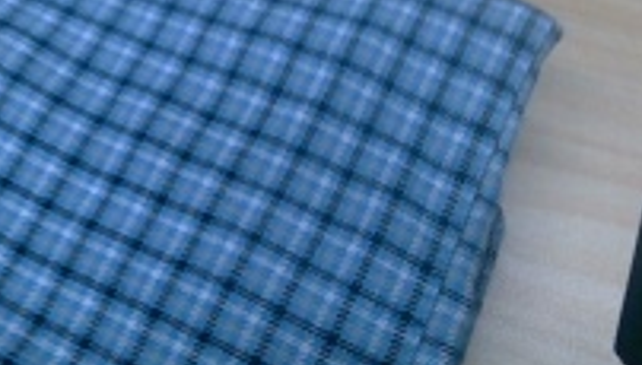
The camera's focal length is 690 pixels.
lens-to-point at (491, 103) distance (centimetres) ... 15.6
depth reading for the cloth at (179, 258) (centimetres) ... 14.1
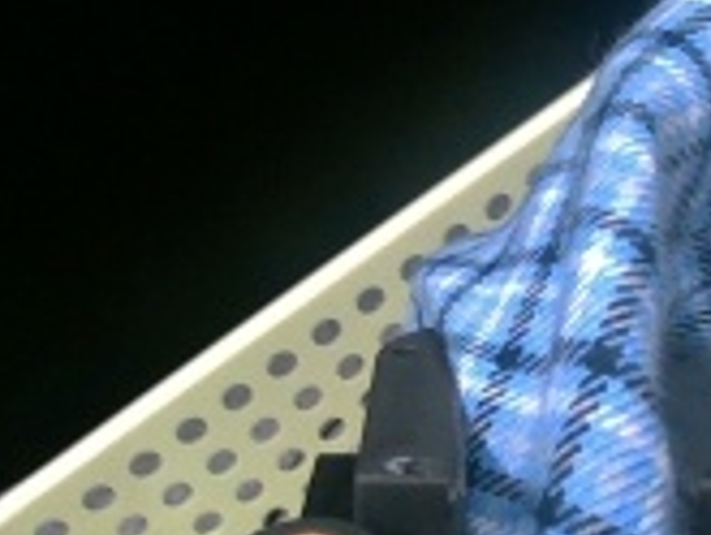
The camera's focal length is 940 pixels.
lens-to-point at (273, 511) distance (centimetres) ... 28.3
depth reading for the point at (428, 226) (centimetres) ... 26.1
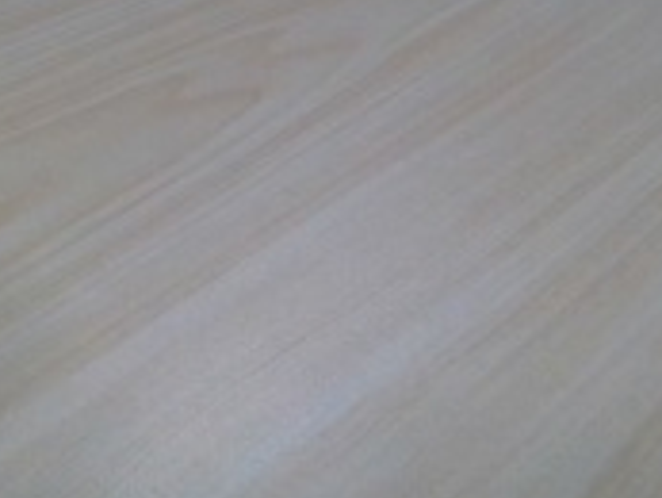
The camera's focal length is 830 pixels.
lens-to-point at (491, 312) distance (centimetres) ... 17.6
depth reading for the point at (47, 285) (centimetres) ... 17.5
